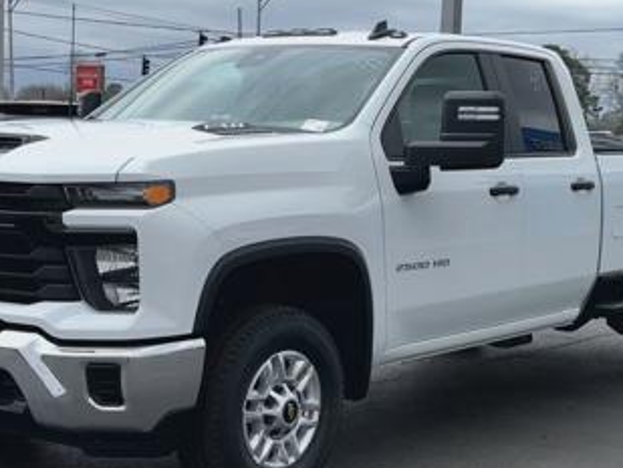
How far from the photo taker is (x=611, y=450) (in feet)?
20.6

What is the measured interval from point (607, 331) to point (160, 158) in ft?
21.9

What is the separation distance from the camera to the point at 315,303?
5369mm

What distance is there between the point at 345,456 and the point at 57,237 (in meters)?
2.22

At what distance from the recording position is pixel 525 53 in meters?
6.88

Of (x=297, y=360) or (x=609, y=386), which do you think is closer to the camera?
(x=297, y=360)

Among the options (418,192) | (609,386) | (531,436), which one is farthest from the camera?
(609,386)

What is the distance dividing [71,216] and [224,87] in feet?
6.27

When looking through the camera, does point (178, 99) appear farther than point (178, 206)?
Yes

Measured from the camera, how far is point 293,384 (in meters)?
5.05

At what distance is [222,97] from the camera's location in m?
5.98

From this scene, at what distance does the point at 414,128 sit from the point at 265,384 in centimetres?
158

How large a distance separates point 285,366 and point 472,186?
1.48m

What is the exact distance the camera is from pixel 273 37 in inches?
259

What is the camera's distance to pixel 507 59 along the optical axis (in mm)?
6696

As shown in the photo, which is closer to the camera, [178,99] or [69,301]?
[69,301]

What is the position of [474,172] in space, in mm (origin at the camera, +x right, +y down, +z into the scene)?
(795, -299, 5944)

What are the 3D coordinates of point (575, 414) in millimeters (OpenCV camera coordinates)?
(1544, 1055, 7092)

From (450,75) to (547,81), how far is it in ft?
3.19

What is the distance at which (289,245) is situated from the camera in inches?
192

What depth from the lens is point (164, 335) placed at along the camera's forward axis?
4.43 m

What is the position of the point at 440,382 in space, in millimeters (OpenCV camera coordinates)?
(847, 973, 7953)

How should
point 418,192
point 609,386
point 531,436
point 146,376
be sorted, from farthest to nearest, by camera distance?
1. point 609,386
2. point 531,436
3. point 418,192
4. point 146,376
